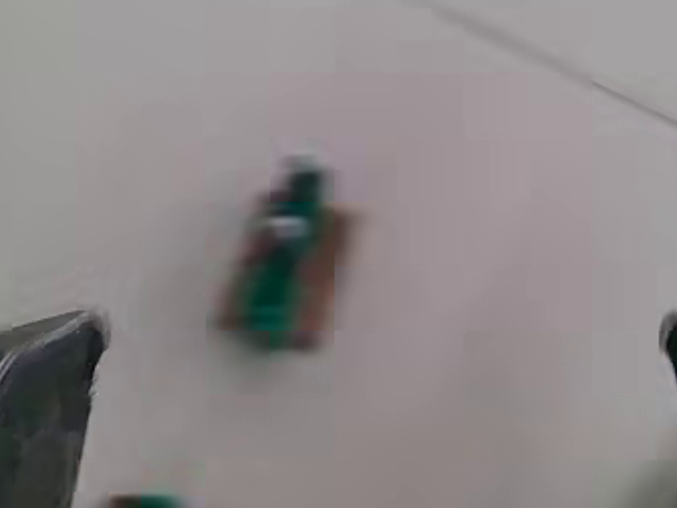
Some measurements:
sensor-to-pixel (x=89, y=388) distance = 98 mm
Euclidean pixel (x=464, y=51)–pixel (x=273, y=196) = 76 mm
pixel (x=273, y=196)/pixel (x=464, y=51) farther from lens = pixel (x=464, y=51)
Distance (pixel (x=49, y=396), pixel (x=89, y=388)) = 18 mm
